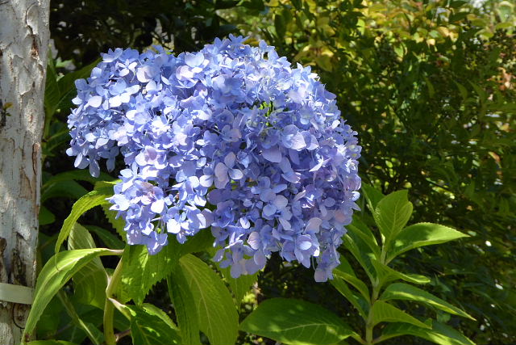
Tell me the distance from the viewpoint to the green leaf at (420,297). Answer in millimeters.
About 880 millimeters.
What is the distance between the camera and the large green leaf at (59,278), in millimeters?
It's roughly 780 millimeters from the lens.
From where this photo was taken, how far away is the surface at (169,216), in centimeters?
70.2 centimeters.
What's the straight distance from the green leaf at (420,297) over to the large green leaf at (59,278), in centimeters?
About 30.2 centimeters, straight-line.
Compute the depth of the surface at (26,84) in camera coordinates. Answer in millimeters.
Looks like 831 millimeters.
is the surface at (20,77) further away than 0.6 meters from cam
Yes
